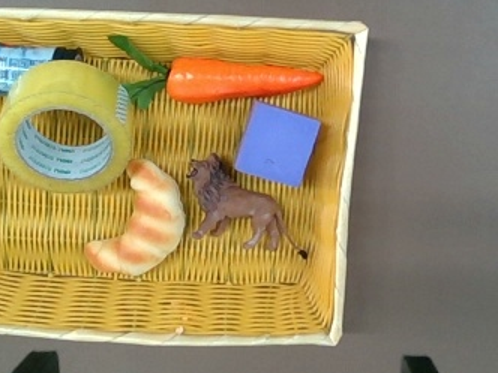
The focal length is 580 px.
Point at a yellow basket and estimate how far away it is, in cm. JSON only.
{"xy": [2, 267], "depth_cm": 56.9}
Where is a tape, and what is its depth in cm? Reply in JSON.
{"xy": [78, 87], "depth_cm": 47.4}
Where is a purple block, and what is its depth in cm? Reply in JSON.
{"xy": [278, 141], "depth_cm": 50.6}
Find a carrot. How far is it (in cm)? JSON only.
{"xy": [191, 80], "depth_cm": 52.3}
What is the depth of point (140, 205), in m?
0.542
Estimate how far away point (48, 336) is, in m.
0.500
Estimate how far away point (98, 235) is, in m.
0.569
